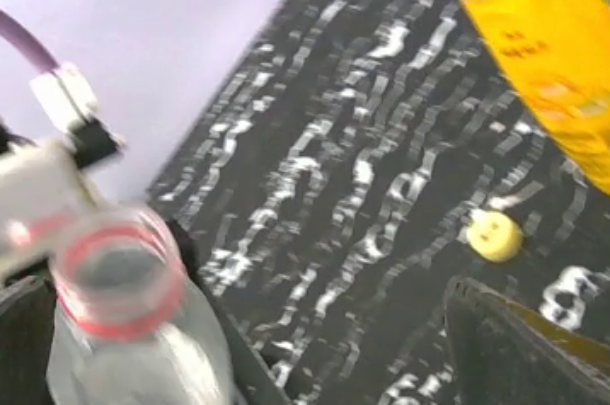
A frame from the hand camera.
[request] Compared with the orange juice bottle at (569, 48), is the yellow cap at (494, 237) the object that calls for a wider grip from the robot hand?
[reply] no
[request] If only the right half of the picture were kept, would the orange juice bottle at (569, 48) be cropped out?
[reply] no
[request] To move the yellow cap at (494, 237) to the centre of the picture, should it be slid right or left?
[reply] left
[request] Which would less easily pass through a narrow gap, the orange juice bottle at (569, 48) or the yellow cap at (494, 237)?
[reply] the orange juice bottle
[request] If the camera had to face the orange juice bottle at (569, 48) squarely, which way would it rotate, left or right?
[reply] right
